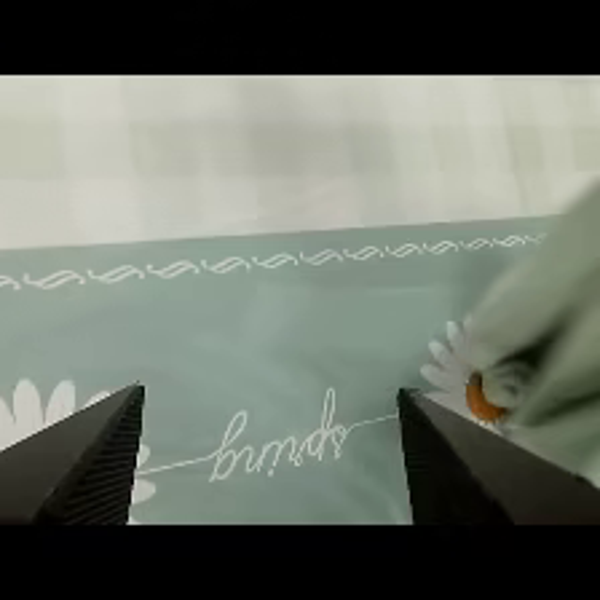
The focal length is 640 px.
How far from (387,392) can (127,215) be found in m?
0.21

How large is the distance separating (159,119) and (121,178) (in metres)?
0.05

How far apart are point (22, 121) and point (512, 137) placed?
389 mm

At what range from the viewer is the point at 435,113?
1.670ft

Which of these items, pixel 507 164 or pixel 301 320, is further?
pixel 507 164

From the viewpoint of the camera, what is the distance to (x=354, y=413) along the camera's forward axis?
428 mm

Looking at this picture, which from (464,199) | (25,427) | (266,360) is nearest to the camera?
(25,427)

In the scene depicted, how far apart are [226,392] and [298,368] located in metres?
0.05

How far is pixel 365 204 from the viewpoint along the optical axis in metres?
0.46

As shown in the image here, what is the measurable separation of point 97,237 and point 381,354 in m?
0.20

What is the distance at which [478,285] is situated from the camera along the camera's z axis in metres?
0.50

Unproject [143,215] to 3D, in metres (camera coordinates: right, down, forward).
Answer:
(-0.082, -0.058, 0.389)

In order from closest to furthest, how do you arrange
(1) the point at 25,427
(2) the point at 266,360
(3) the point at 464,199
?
1. (1) the point at 25,427
2. (2) the point at 266,360
3. (3) the point at 464,199

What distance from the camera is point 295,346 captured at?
419 millimetres

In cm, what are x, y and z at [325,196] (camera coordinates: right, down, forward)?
(3.2, -7.9, 44.9)

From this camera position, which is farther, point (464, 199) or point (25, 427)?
point (464, 199)

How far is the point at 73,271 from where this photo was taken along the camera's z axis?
1.200 feet

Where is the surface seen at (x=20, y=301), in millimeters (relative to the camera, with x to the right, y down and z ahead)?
(-141, -5, 351)

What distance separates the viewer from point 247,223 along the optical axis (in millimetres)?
419

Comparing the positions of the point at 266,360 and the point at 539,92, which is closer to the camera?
the point at 266,360

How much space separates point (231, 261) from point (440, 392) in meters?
0.18

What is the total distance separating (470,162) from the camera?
1.695 ft

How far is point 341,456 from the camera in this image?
0.42 m
